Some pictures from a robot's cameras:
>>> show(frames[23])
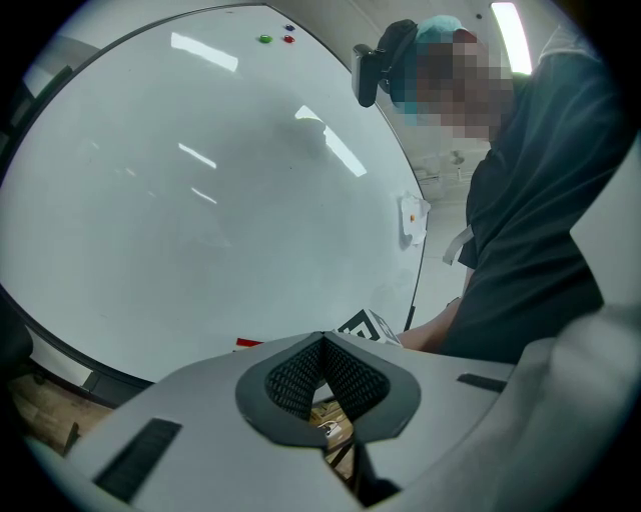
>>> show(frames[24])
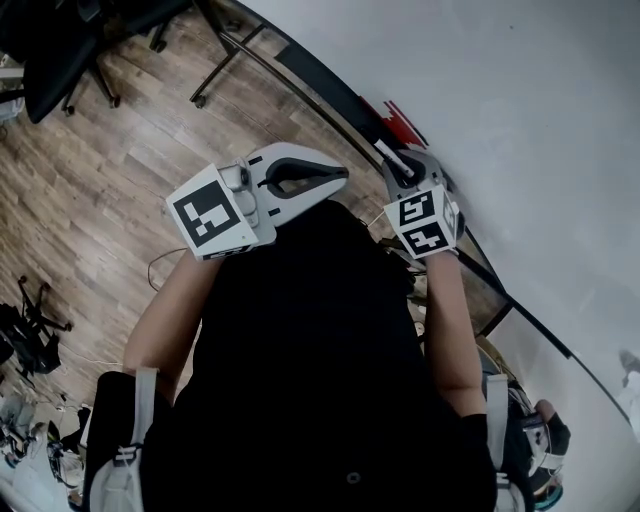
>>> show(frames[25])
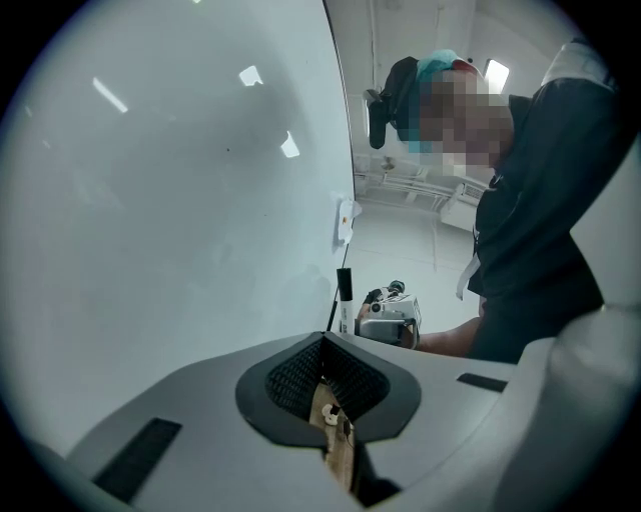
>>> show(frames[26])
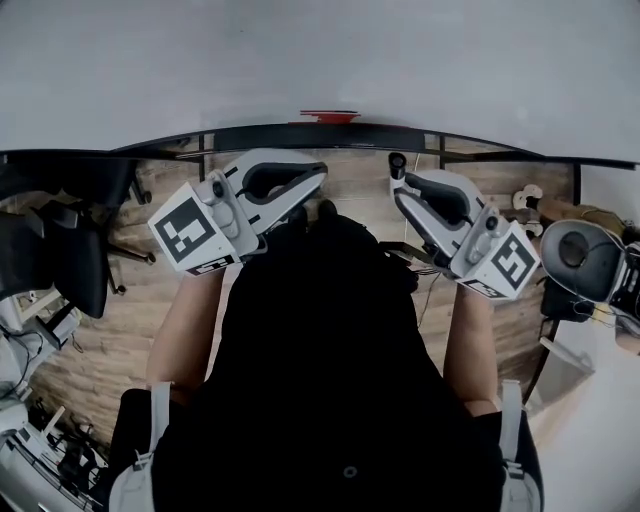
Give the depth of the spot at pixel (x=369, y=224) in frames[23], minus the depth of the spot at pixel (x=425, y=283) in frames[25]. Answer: -158.2 centimeters
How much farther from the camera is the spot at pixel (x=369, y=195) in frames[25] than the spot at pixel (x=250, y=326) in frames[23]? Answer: 238.4 centimeters
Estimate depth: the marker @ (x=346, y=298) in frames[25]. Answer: 17.1 centimeters
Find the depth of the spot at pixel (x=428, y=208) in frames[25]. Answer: 232.1 centimeters
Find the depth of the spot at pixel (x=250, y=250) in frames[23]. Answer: 19.0 centimeters
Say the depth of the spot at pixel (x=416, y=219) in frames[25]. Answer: 234.4 centimeters
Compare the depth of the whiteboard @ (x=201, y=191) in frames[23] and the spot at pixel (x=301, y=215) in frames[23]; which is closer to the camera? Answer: the whiteboard @ (x=201, y=191) in frames[23]
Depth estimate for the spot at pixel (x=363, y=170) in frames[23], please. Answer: 33.4 centimeters
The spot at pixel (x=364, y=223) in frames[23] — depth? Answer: 34.2 centimeters
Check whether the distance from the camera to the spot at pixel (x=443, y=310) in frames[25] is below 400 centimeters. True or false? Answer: true
